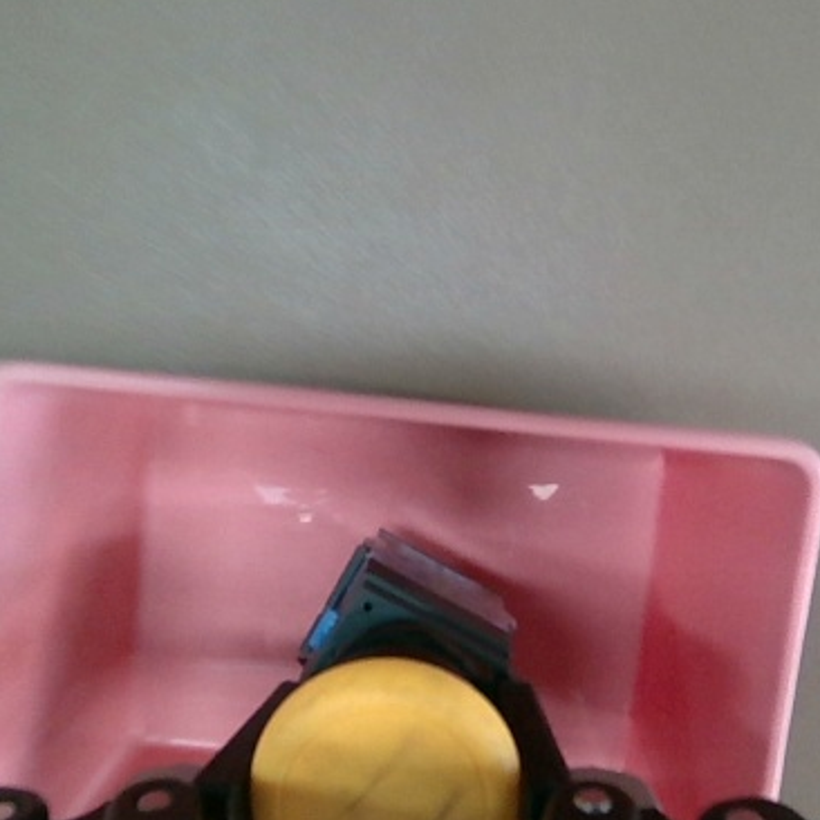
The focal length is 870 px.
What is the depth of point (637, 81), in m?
0.211
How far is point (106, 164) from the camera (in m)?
0.207
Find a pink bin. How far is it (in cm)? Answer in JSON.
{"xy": [160, 527], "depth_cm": 21.6}
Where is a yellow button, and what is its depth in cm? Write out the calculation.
Location: (384, 762)
Endpoints: (252, 789), (516, 789)
Size in the image = 516 - 252 = 264 px
True size ≈ 3.8 cm
Distance from the camera = focal length * true size / size in the image = 870 * 3.8 / 264 = 12.5 cm
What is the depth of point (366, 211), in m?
0.211
